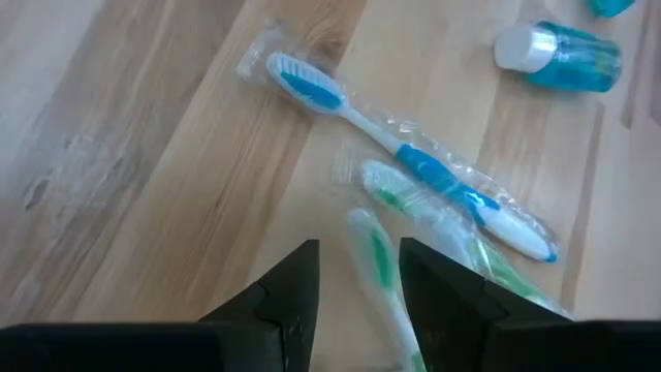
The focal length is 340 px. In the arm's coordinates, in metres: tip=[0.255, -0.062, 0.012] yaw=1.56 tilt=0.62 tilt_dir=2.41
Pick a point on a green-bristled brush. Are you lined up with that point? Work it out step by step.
Green-bristled brush: pixel (377, 257)
Spot straight below the gripper: (329, 243)
Offset right in the picture ≈ 0.023 m
Offset up in the picture ≈ -0.007 m
Picture right, in the arm's axes = (cos(yaw), sin(yaw)) = (cos(1.56), sin(1.56)) = (0.011, 1.000)
Picture up, in the arm's axes = (-sin(yaw), cos(yaw)) = (-1.000, 0.011)
Move = offset right · picture right + offset up · picture up = 0.023 · (0.011, 1.000) + (-0.007) · (-1.000, 0.011) = (0.007, 0.023) m
New position = tip + move = (0.255, -0.062) + (0.007, 0.023) = (0.262, -0.039) m
Length of the move = √(0.007² + 0.023²) = 0.024 m
Lined up (within 0.02 m)? 0.024 ≥ 0.02, so no
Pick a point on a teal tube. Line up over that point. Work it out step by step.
Teal tube: pixel (563, 57)
Spot straight below the gripper: (329, 243)
Offset right in the picture ≈ 0.129 m
Offset up in the picture ≈ 0.096 m
Picture right, in the arm's axes = (cos(yaw), sin(yaw)) = (cos(1.56), sin(1.56)) = (0.011, 1.000)
Picture up, in the arm's axes = (-sin(yaw), cos(yaw)) = (-1.000, 0.011)
Move = offset right · picture right + offset up · picture up = 0.129 · (0.011, 1.000) + 0.096 · (-1.000, 0.011) = (-0.095, 0.130) m
New position = tip + move = (0.255, -0.062) + (-0.095, 0.130) = (0.160, 0.068) m
Length of the move = √((-0.095)² + 0.130²) = 0.161 m
Lined up before the move (within 0.02 m)? 0.161 ≥ 0.02, so no
